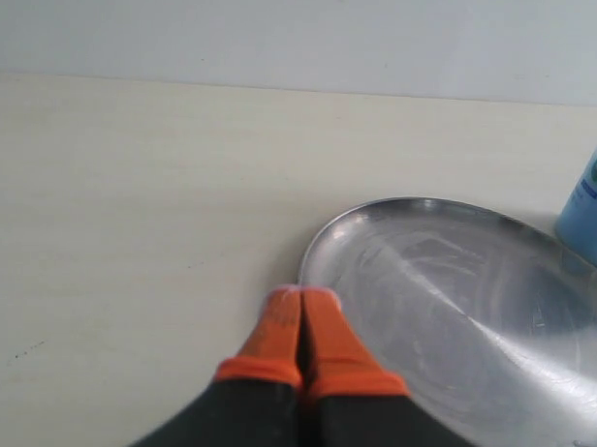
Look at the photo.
- If you stretched a string from the point at (x=509, y=51) straight to the point at (x=433, y=180), how long would it be?
- about 28.4 centimetres
- Give me the depth of the point at (x=40, y=193).
- about 41.8 centimetres
- How far back from the lens is the point at (x=204, y=232)?
- about 40.1 centimetres
- Camera-to-point at (x=433, y=180) range?
- about 50.6 centimetres
- For the log: distance between the point at (x=403, y=204) and the point at (x=368, y=222)?
- about 4.2 centimetres
- How far does the camera sit from the point at (x=403, y=204)?
- about 44.2 centimetres
- How far would I have to move to get from the point at (x=115, y=428) to the point at (x=40, y=193) in a straight line?
- about 23.9 centimetres
- Which is closest to the camera between the point at (x=509, y=51) and the point at (x=368, y=222)?
- the point at (x=368, y=222)
